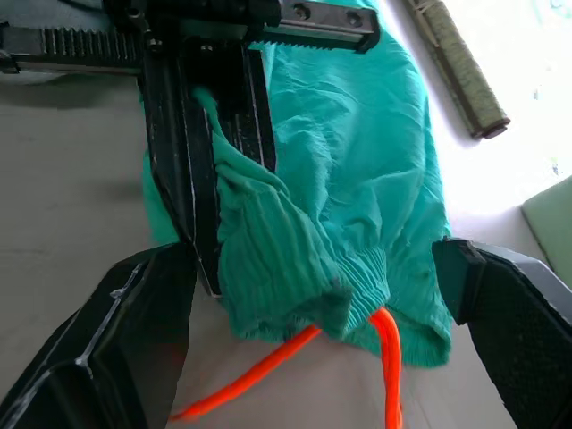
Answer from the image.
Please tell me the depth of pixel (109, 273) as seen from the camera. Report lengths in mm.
I'd say 72mm.
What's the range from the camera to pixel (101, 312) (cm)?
Looks like 6cm.
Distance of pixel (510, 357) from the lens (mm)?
It's 71mm away.
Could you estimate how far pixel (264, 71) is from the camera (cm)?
13cm or so.
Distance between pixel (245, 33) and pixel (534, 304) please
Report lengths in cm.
Estimated: 11cm.
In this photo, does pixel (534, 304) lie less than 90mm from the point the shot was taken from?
yep
